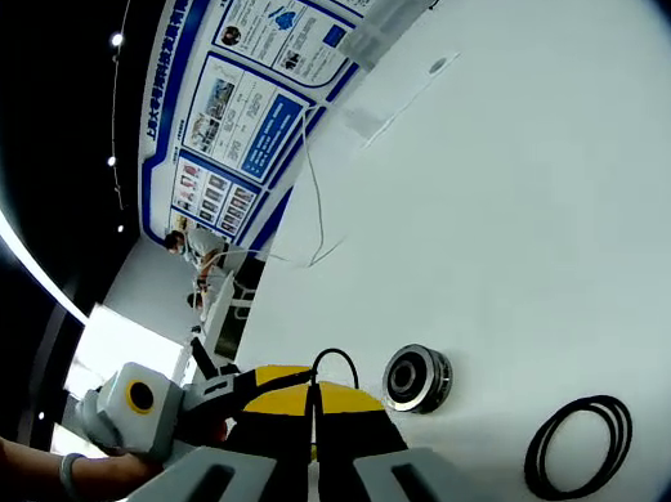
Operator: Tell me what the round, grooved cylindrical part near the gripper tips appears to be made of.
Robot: Metal
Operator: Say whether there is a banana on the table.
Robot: No, there is no banana on the table.
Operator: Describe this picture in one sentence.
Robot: A black-and-yellow gripper is over a white table holding a round metallic part and some thin black rings, with people and blue-and-white wall posters in the background.
Operator: From the camera, how far is the wheel near (419, 376)?
Robot: Roughly 0.14 meters.
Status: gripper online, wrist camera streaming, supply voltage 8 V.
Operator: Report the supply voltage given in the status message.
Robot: 8 V
